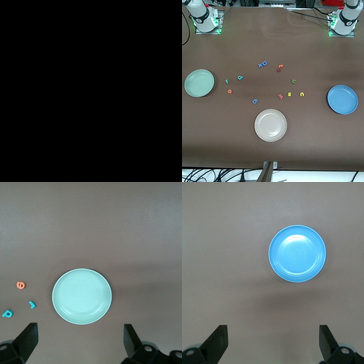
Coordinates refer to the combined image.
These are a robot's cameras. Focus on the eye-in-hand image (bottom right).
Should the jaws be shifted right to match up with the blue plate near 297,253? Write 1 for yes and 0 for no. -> 1
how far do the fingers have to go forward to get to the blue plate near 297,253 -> 0.399 m
